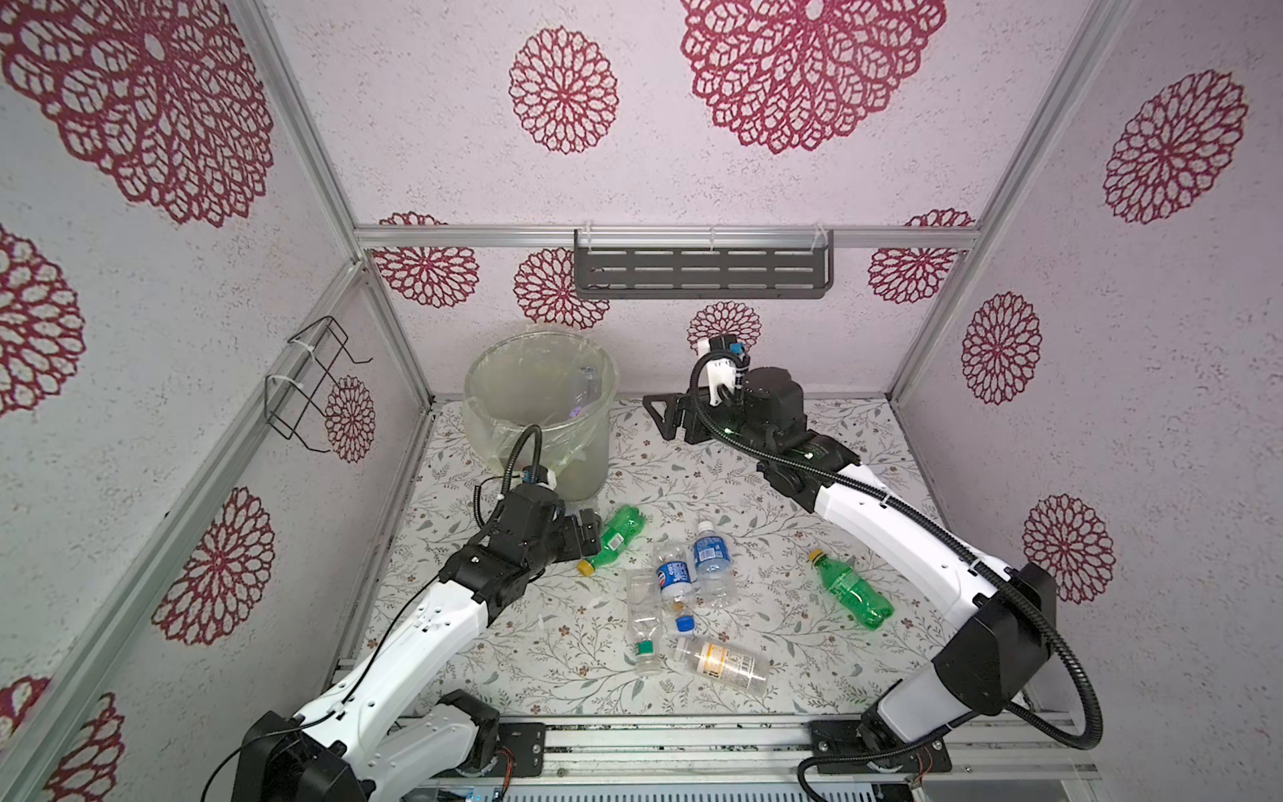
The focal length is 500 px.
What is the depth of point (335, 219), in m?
0.90
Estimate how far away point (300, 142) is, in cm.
79.7
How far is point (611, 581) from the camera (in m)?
0.93
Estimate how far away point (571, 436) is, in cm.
82.9
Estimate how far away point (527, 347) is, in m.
0.96
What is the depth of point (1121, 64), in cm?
70.5
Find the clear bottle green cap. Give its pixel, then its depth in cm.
(645, 582), 88.2 cm
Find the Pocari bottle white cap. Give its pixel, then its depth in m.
(713, 582), 0.934 m
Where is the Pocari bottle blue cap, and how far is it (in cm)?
(672, 570), 88.0 cm
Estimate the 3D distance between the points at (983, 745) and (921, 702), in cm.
33.1
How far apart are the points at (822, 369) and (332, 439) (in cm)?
108.5
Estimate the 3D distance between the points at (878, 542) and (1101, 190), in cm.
66.7
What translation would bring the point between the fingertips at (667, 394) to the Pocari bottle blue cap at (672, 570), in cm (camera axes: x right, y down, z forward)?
1.6, 29.9, 12.4
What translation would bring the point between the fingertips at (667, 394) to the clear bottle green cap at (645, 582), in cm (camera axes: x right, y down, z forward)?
-3.2, 32.0, 12.6
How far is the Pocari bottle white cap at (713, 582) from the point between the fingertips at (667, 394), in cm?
39.1
